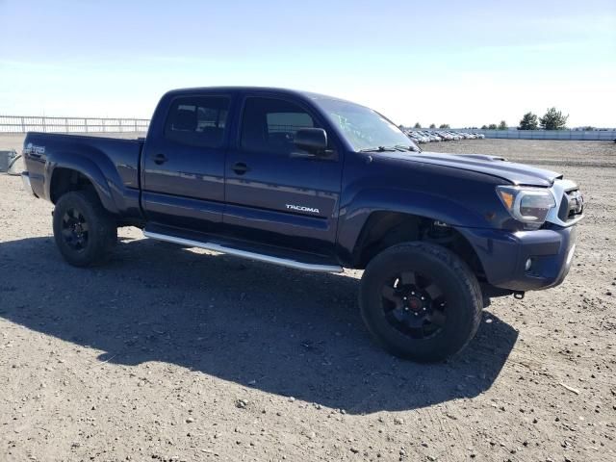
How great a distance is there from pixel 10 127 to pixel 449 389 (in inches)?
1437

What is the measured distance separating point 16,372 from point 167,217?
214 cm

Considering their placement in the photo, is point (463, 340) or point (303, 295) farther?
point (303, 295)

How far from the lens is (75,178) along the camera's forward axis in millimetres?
6059

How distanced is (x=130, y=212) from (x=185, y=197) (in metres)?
0.83

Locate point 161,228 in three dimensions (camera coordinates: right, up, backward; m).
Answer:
(-1.53, 0.03, -5.34)

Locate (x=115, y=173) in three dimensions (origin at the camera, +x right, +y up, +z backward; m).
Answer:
(-2.05, 0.61, -5.48)

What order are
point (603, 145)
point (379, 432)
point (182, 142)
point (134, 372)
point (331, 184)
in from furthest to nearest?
1. point (603, 145)
2. point (182, 142)
3. point (331, 184)
4. point (134, 372)
5. point (379, 432)

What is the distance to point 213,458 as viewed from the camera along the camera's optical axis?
105 inches

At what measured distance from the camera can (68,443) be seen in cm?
274

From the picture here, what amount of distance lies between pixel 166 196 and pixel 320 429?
3.06m

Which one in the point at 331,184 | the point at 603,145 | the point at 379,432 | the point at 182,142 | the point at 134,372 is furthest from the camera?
the point at 603,145

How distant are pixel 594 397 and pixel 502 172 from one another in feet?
5.40

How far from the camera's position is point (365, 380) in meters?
3.56

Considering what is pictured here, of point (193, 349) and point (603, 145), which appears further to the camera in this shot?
point (603, 145)

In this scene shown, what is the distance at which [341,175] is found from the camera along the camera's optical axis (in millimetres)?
4129

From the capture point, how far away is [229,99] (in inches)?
196

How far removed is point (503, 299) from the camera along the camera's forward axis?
5375 millimetres

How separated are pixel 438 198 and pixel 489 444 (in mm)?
1658

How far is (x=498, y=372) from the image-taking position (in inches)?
148

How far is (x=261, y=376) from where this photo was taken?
11.7 feet

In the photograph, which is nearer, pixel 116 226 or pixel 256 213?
pixel 256 213

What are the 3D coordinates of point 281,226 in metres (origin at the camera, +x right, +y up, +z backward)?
(-0.23, 0.04, -4.46)
